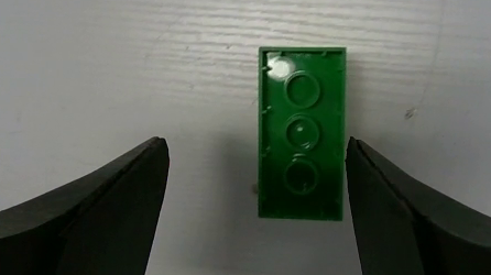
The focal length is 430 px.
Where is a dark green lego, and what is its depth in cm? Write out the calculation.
Pixel: (302, 79)
Endpoints: (301, 218), (302, 48)
Apparent span = sqrt((302 - 301)^2 + (218 - 48)^2) = 170 px
Actual span ≈ 6.3 cm
Depth = focal length * actual span / apparent span = 430 * 6.3 / 170 = 15.9 cm
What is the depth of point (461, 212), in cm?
8.6
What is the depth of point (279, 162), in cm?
16.2
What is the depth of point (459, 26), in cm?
18.1
